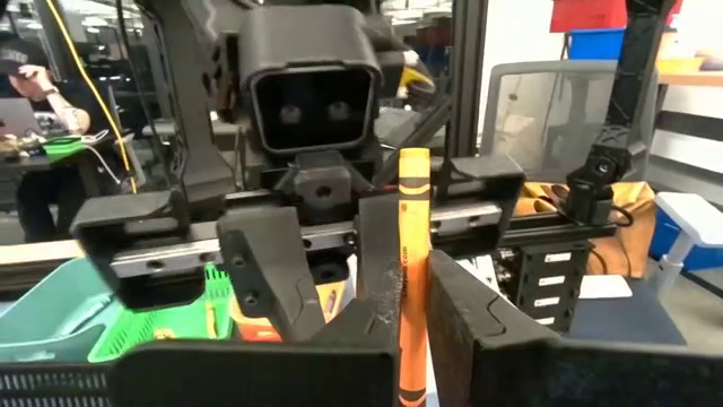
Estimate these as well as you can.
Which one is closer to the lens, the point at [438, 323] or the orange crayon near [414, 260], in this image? the point at [438, 323]
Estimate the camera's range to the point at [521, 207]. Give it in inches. around 39.3 inches
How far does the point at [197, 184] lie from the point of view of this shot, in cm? around 46.3 centimetres
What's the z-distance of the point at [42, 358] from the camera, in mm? around 327 millimetres
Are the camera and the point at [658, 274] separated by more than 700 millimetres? yes
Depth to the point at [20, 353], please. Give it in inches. around 12.7 inches
